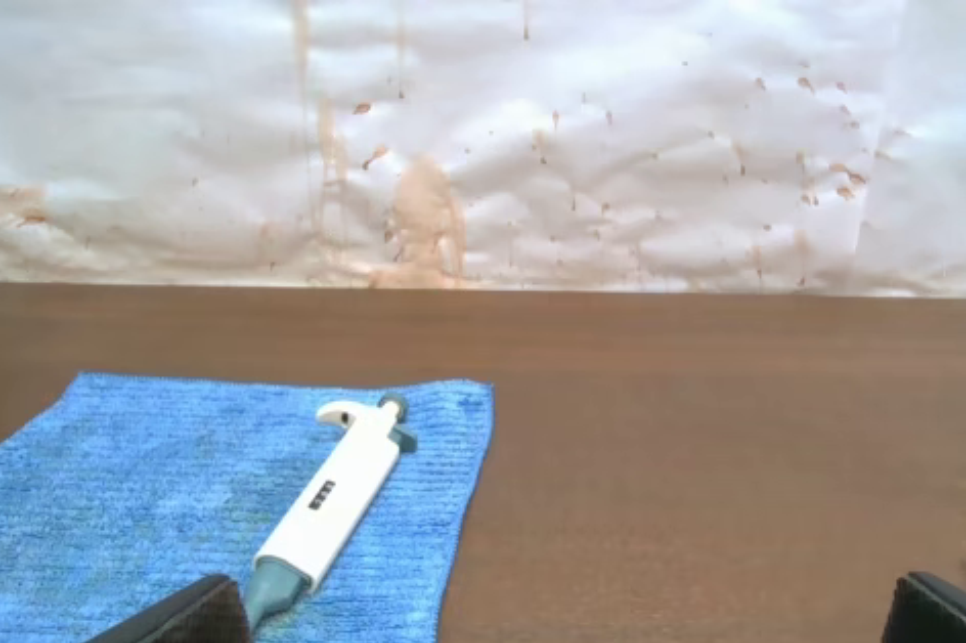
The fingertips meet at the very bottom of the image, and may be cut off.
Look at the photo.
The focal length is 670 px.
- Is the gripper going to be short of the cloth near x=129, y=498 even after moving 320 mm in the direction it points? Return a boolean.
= false
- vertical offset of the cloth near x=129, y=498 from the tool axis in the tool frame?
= down 150 mm
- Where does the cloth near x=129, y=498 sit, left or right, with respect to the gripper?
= left
